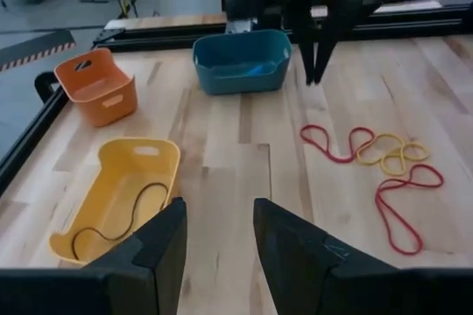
> What is the depth gap between the gripper fingertips and the yellow basket at (138, 161), along the approach direction only?
0.242 metres or so.
> How far forward, along the gripper's axis, is the orange basket at (114, 104) from the tips of the jaws?
Close to 0.341 metres.
> L/R offset to the yellow basket at (138, 161) from the tips?
That's 0.083 metres to the left.
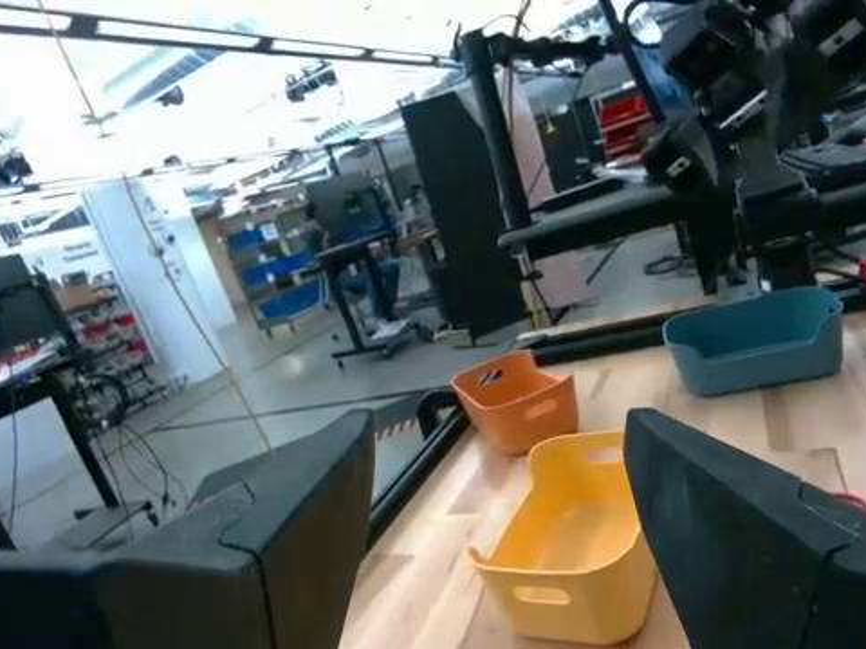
> What is the depth gap between the gripper fingertips and the yellow basket at (585, 539), along the approach direction only?
0.244 metres or so.
> L/R offset to the yellow basket at (585, 539) from the tips?
That's 0.086 metres to the right.
